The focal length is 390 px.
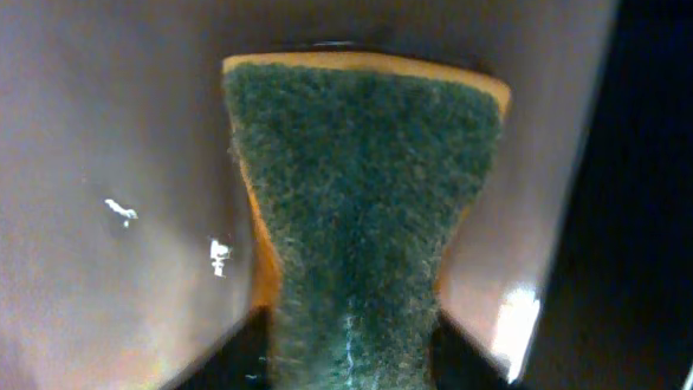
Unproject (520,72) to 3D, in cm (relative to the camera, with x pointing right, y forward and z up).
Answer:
(4.2, 9.1, 2.9)

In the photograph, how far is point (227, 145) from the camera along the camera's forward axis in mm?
96

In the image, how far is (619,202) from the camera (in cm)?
8.8

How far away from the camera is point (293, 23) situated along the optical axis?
8.7 centimetres

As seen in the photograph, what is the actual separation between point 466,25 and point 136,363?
0.131 m

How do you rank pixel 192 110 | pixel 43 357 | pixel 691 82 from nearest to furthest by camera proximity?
pixel 691 82 → pixel 192 110 → pixel 43 357

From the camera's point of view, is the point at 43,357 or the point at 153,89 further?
the point at 43,357

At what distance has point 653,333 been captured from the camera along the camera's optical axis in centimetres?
7.8

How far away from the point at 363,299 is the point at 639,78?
0.254 feet

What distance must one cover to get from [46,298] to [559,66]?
0.150 m

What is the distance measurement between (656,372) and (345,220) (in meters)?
0.071

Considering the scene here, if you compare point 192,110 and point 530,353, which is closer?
point 192,110

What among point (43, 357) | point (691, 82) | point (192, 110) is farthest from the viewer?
point (43, 357)

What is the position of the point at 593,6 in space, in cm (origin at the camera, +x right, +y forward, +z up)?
(5.7, 8.6, 4.3)

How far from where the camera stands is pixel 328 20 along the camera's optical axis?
87 millimetres

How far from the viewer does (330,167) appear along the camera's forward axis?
79mm

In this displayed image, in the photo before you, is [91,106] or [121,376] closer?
[91,106]

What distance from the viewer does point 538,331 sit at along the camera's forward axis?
112 millimetres

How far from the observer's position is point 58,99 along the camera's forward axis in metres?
0.092

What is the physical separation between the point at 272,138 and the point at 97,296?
7.4cm

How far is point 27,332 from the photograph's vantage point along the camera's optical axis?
0.368 feet

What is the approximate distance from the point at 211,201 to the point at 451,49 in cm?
7.1

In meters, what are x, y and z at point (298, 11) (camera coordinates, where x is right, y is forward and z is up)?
(-0.011, 0.087, 0.042)
